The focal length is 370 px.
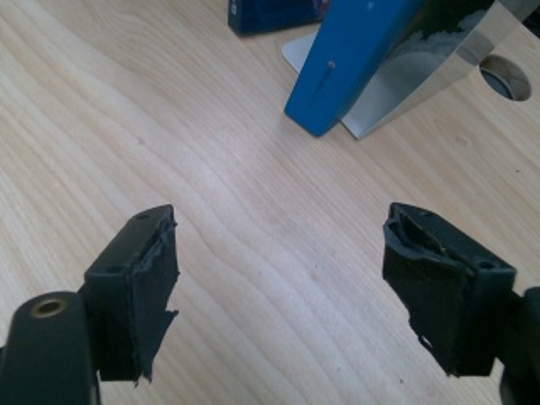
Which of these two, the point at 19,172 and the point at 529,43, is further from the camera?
the point at 529,43

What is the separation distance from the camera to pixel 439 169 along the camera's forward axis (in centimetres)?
24.3

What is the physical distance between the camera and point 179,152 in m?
0.193

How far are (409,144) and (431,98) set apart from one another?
53 mm

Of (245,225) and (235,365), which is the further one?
(245,225)

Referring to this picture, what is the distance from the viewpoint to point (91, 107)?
0.189 meters

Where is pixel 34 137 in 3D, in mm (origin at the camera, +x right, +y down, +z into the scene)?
(-115, -32, 173)

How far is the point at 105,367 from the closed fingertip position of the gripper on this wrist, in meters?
0.061

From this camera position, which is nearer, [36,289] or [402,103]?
[36,289]

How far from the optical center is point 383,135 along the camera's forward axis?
0.241 metres

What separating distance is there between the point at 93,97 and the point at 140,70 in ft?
0.107

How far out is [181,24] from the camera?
23.1 centimetres

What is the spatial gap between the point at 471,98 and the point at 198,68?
0.678 feet

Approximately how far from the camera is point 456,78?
10.94 inches

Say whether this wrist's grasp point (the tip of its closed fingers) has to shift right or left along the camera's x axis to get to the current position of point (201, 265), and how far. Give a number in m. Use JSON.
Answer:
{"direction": "left", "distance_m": 0.035}

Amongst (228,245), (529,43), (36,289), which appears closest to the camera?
(36,289)

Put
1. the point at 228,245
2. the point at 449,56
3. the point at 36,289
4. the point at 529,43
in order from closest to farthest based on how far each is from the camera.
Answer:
1. the point at 36,289
2. the point at 228,245
3. the point at 449,56
4. the point at 529,43

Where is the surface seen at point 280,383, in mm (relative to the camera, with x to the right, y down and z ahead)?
(5, 80, 161)

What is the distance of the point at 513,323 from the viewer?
0.228 feet

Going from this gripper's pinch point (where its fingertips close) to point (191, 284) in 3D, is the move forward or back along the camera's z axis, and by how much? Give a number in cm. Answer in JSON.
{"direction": "forward", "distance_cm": 5.5}

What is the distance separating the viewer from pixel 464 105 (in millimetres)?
279

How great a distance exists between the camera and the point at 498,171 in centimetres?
25.9

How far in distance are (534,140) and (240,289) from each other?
256 mm

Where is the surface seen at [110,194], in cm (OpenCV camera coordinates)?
(-7.7, -0.4, 17.3)

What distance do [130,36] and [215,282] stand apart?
0.156m

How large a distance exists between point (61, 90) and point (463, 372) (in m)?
0.208

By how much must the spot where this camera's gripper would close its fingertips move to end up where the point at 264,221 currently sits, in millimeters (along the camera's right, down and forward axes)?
(-6, 4, 78)
